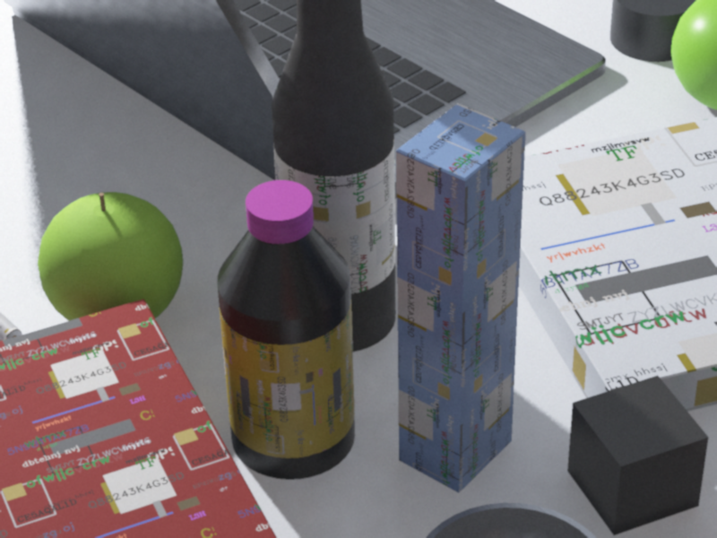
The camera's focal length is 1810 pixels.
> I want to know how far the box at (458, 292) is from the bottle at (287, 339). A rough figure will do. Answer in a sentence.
The straight-line distance between the box at (458, 292) and the bottle at (287, 339) is 8 cm.
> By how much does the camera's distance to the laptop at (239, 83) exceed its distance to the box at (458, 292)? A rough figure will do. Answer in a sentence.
The depth offset of the laptop at (239, 83) relative to the box at (458, 292) is 17 cm.
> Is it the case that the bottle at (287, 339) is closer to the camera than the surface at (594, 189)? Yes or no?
yes
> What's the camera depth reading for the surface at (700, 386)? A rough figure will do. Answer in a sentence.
Seen from the camera, the surface at (700, 386) lies at a depth of 90 cm.
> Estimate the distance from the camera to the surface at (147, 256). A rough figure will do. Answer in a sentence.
The distance between the lens and the surface at (147, 256) is 93 cm.
